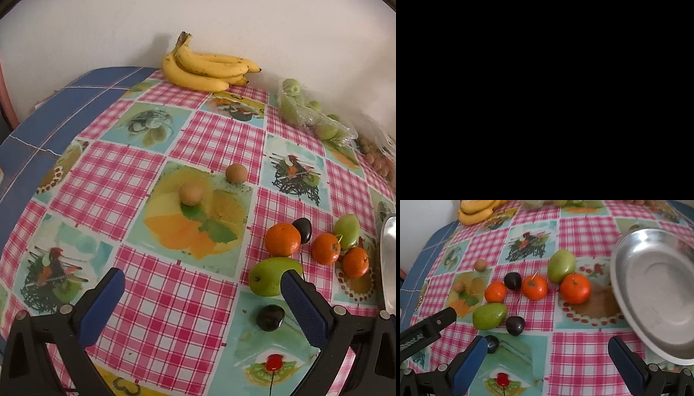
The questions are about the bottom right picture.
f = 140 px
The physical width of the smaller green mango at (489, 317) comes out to 4 centimeters.
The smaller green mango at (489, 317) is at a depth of 18 centimeters.
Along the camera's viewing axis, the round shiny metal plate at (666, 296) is 16 centimeters out.
